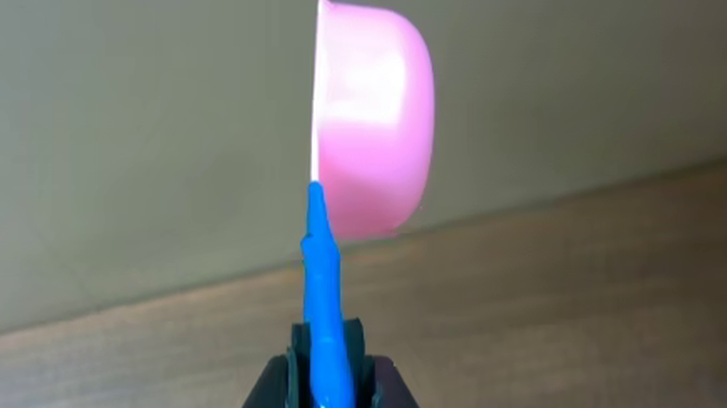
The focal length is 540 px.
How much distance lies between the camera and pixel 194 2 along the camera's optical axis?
0.365 m

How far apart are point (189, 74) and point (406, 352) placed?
0.297 metres

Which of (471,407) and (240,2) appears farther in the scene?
(471,407)

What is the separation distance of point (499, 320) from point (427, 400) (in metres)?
0.098

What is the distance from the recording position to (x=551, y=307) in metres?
0.495

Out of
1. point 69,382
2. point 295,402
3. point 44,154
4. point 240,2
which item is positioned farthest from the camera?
point 69,382

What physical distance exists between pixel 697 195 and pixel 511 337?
255 millimetres

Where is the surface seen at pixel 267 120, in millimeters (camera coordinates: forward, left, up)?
(444, 80, 69)

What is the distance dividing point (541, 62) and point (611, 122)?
0.115m

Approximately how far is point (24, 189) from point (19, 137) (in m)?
0.056

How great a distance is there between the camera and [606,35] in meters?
0.451

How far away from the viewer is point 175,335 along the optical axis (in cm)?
52.9

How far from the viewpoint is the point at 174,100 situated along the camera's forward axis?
1.361 ft

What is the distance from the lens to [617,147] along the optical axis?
547 mm

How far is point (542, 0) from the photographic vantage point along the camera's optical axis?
416 mm

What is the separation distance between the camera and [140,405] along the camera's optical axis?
0.482 meters

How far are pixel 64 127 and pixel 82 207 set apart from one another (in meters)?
0.088

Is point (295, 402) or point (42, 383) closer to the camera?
point (295, 402)

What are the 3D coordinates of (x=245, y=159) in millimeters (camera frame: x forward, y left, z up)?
(468, 103, 40)

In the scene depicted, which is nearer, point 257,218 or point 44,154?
point 44,154

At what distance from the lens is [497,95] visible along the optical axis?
472 millimetres

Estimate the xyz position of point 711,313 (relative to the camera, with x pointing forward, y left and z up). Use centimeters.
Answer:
(47.0, -29.2, -9.2)

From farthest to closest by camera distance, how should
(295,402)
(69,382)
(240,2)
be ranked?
(69,382), (240,2), (295,402)
